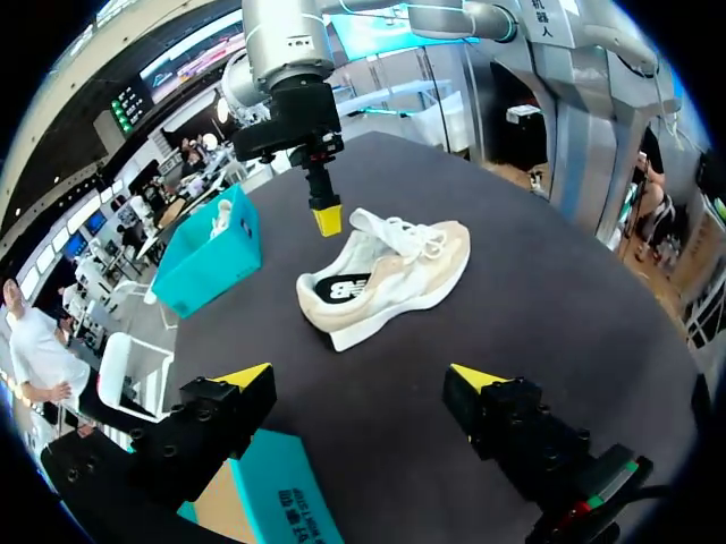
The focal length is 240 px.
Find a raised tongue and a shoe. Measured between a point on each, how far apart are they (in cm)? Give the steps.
Raised tongue: at (365, 221), depth ≈ 28.5 cm
Shoe: at (386, 278), depth ≈ 29.7 cm
Offset in the image plane ≈ 7.3 cm
Depth offset = 29.7 - 28.5 = 1.2 cm
Straight-line distance = sqrt(offset in the image plane^2 + depth offset^2) = sqrt(7.3^2 + 1.2^2) = 7.4 cm
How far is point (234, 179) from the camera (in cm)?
221.6
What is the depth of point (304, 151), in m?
0.218
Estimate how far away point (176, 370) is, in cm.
43.2
